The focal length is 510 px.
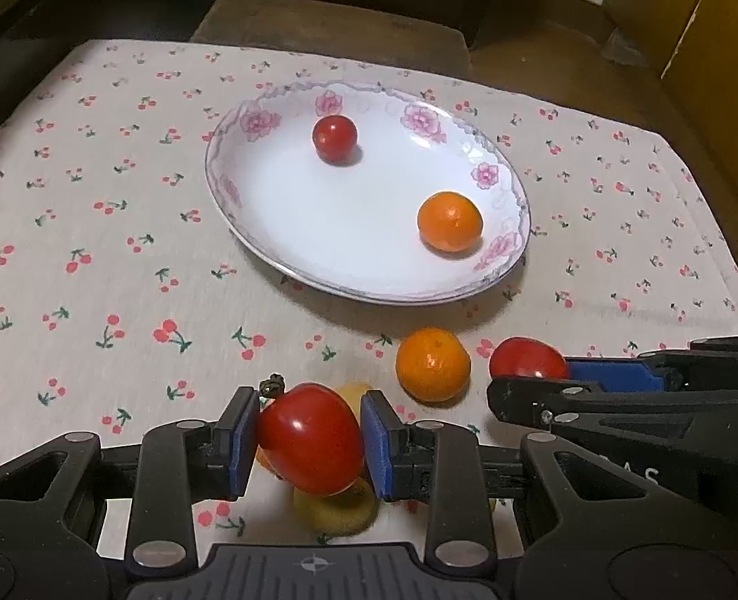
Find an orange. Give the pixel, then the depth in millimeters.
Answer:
(448,222), 269 millimeters

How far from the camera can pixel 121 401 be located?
203 mm

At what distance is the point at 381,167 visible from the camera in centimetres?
32.3

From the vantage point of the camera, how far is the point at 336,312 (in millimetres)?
256

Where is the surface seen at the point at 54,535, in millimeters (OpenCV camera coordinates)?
(-43, 34, 56)

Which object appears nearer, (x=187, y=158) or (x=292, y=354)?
(x=292, y=354)

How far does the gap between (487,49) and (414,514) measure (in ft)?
3.719

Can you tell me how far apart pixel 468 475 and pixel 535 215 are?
11.11 inches

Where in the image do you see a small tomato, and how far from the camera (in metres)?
(335, 136), 0.300 metres

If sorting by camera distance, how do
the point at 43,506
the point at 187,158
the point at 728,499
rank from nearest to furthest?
the point at 43,506, the point at 728,499, the point at 187,158

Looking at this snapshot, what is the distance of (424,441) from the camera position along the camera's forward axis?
0.112 meters

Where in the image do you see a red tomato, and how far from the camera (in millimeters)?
[312,438], 137 millimeters

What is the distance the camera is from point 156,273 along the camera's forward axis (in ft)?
0.797

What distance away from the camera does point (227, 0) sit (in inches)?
18.62

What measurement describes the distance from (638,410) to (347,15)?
506mm

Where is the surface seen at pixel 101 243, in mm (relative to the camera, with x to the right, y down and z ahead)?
(-141, -30, 244)

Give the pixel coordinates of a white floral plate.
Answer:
(261, 224)

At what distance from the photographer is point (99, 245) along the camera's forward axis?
24.3 cm

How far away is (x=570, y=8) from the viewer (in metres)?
1.258

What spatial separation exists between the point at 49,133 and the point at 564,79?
3.756 ft

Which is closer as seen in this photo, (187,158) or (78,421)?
(78,421)
